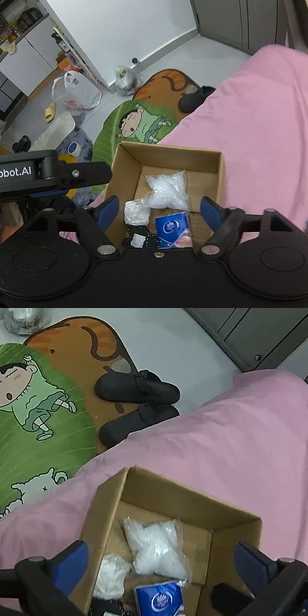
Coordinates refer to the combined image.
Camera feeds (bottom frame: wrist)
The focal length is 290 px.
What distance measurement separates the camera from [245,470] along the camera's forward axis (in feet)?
1.38

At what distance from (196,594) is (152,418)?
68.8cm

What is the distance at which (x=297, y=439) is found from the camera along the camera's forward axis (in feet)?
1.58

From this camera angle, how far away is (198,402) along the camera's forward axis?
1.09m

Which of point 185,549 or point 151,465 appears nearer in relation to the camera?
point 185,549

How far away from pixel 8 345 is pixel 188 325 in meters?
0.85

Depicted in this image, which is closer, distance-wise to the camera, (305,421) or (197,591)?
(197,591)

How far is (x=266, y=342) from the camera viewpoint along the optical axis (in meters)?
1.12

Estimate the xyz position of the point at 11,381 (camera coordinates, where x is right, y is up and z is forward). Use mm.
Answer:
(-474, 274, 839)

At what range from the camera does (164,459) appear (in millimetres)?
379

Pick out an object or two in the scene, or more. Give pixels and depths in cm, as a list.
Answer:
- cardboard box (104, 513): 23.9 cm

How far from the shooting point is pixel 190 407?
1066 mm

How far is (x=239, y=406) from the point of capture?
1.550 feet

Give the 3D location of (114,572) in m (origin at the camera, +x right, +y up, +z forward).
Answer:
(-0.038, -0.107, 0.261)

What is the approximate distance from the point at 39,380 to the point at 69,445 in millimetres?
266

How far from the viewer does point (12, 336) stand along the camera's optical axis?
2.990 ft

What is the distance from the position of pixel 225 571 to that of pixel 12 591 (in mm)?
260

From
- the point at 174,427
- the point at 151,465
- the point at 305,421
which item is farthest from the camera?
the point at 305,421
